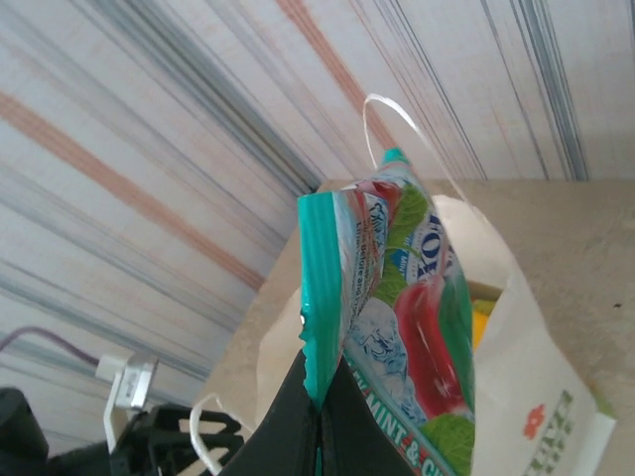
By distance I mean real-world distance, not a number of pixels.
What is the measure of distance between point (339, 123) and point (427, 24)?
26.4 centimetres

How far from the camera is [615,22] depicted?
1.129 feet

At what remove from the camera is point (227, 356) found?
76.2 centimetres

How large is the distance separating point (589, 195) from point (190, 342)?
0.733 meters

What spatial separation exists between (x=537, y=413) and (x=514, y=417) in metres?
0.031

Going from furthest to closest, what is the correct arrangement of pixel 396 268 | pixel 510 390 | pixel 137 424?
1. pixel 137 424
2. pixel 510 390
3. pixel 396 268

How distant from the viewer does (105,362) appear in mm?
356

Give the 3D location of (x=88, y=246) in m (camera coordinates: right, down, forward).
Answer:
(-0.386, 0.018, 0.662)

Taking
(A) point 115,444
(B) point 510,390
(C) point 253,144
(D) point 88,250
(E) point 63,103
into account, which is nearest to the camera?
(B) point 510,390

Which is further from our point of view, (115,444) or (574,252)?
(574,252)

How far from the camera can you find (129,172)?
69.1 cm

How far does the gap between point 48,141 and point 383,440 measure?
2.359ft

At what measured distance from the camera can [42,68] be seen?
0.593 m

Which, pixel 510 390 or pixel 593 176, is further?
pixel 593 176

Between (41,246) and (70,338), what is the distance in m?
0.165

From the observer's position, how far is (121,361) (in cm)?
34.7

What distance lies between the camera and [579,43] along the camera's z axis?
37.3cm

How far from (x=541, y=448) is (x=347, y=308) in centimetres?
29.3

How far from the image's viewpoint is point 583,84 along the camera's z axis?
1.330ft

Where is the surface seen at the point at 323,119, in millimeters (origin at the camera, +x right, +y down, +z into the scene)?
(16, -208, 698)

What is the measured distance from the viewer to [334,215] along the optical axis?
83 mm

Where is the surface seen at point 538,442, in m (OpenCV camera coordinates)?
(0.163, 0.151, 0.282)

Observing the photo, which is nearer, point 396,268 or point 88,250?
point 396,268
